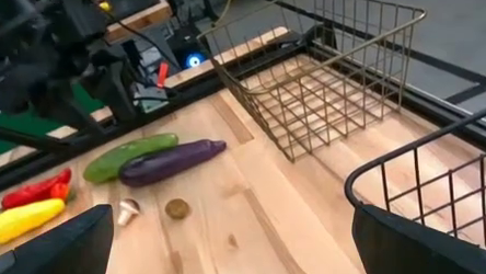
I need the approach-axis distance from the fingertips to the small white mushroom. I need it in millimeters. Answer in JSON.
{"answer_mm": 336}
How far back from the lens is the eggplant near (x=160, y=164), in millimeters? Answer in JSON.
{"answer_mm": 512}
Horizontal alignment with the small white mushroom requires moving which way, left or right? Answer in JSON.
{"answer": "left"}
